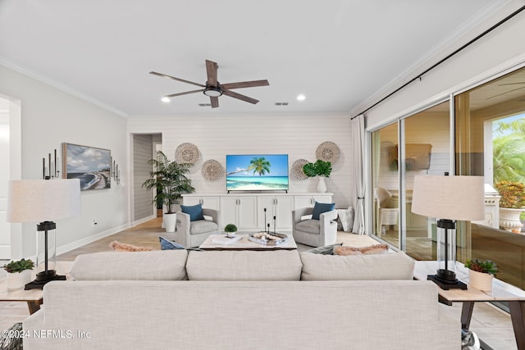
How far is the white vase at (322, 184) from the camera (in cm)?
544.9
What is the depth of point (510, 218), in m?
2.148
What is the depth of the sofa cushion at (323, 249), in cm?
179.5
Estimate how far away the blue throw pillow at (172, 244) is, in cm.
196.5
